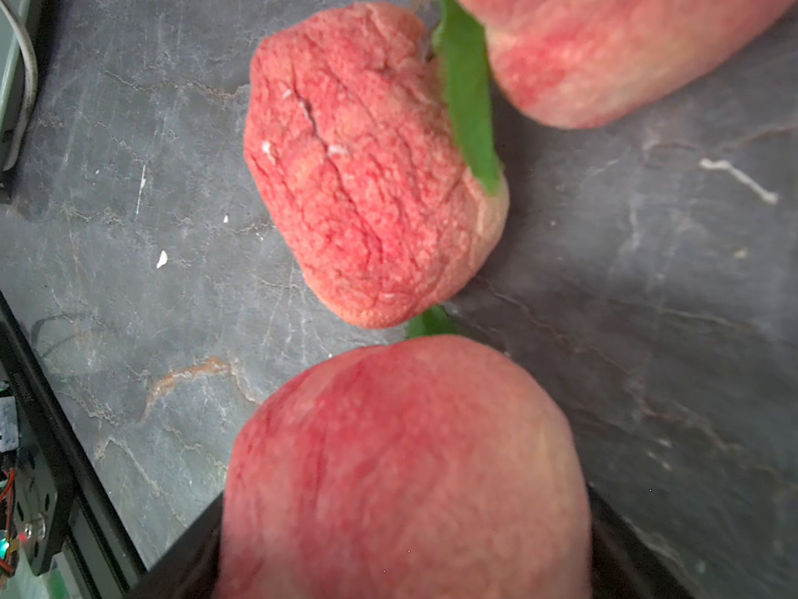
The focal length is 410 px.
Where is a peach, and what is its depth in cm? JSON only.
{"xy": [352, 466], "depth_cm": 6.4}
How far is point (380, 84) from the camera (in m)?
0.084
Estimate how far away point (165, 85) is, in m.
0.217
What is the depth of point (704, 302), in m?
0.089
